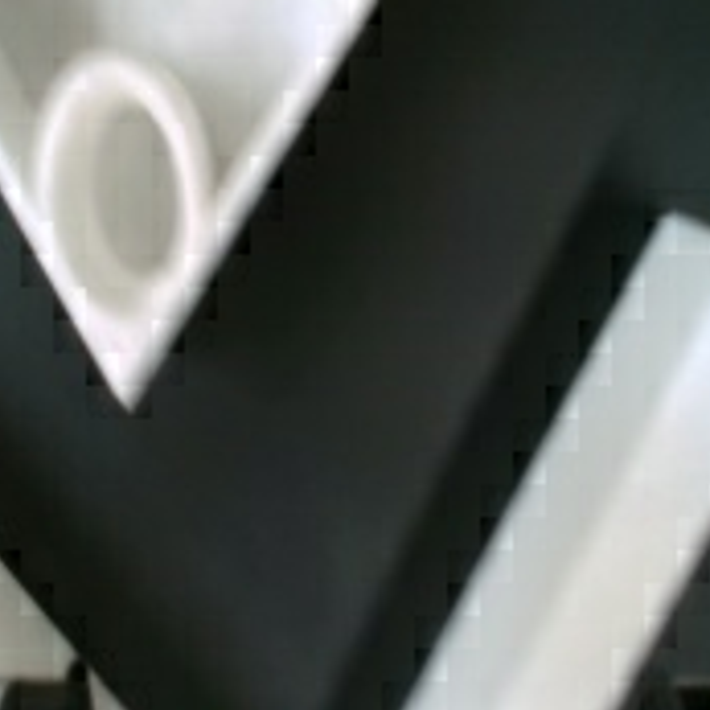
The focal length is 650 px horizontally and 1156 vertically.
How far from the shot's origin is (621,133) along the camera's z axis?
16.8 centimetres

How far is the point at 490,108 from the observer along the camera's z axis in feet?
0.539

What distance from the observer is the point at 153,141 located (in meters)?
0.156

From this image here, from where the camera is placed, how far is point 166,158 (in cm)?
15.7

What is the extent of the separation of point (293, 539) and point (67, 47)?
0.089 m

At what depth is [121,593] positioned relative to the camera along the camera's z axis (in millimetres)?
171

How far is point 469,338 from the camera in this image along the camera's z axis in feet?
0.562

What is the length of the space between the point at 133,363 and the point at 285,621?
0.065 metres

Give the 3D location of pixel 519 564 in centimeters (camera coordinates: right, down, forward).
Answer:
(4.1, 3.0, 16.5)

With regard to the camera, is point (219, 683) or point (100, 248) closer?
point (100, 248)

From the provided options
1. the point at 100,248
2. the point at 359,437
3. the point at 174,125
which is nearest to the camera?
the point at 174,125

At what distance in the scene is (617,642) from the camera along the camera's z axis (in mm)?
149

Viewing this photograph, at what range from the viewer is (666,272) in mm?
161

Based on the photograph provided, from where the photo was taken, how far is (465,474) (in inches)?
6.94

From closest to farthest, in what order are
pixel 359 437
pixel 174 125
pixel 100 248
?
pixel 174 125 → pixel 100 248 → pixel 359 437

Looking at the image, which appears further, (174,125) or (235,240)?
(235,240)

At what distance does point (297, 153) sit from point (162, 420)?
0.172 ft

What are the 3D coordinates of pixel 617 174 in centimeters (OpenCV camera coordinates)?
(6.7, -2.6, 16.9)

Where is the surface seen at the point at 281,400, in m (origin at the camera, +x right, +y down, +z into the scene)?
(-0.019, 0.007, 0.169)

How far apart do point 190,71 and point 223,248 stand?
2.5 cm

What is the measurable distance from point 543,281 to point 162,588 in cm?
11.1

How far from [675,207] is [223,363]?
0.388ft

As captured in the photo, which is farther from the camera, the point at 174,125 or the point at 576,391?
the point at 576,391
